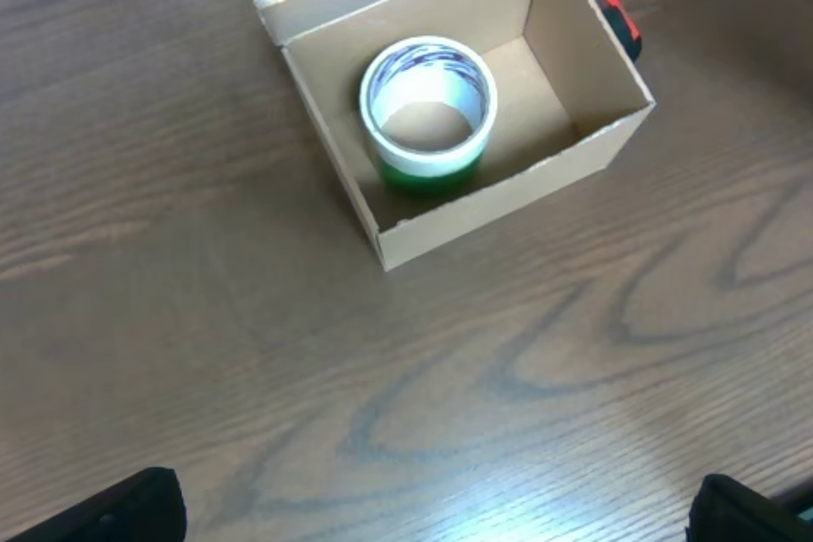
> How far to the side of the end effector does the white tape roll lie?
left: 0.5 centimetres
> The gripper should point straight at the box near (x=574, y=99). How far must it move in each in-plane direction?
right: 10.7 centimetres, up: 3.0 centimetres
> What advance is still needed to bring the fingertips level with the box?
37.1 centimetres
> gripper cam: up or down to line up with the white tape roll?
up
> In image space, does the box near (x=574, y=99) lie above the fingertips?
yes
